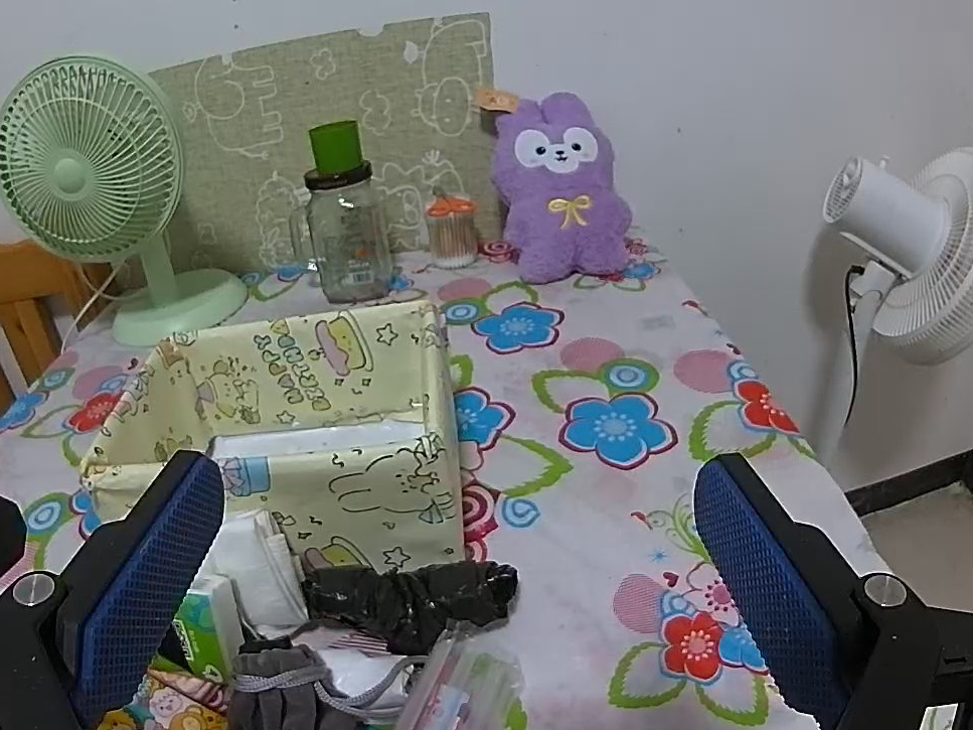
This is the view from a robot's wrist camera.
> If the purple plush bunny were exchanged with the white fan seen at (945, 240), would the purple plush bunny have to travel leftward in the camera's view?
No.
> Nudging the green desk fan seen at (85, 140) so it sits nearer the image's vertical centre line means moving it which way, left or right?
Right.
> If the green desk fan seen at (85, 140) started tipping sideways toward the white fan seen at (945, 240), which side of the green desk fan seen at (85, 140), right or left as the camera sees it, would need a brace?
Right.
